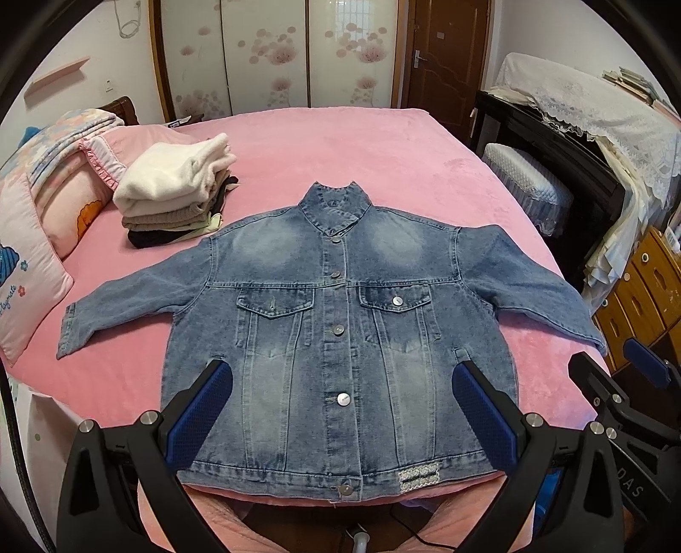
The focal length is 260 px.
distance camera the spot at (x=414, y=84)
A rough figure will do. Tell me briefly.
Answer:
About 2038 mm from the camera.
Estimate the camera's range to the blue denim jacket @ (x=336, y=323). A rough figure will do. Tell me briefly.
Answer:
396 mm or so.
Is the spot at (x=466, y=122) located more distant from the camera compared to the pink bed @ (x=340, y=144)? Yes or no?
Answer:
Yes
Is the spot at (x=374, y=294) nearer than 210 mm to the camera or not? Yes or no?
Answer:
No
Which one's further back, the spot at (x=396, y=317) or the spot at (x=270, y=383)? Tell me briefly.
Answer:
The spot at (x=396, y=317) is the more distant one.
Does the spot at (x=470, y=107) appear closer to the camera than the spot at (x=377, y=417) in this picture? Yes or no?
Answer:
No
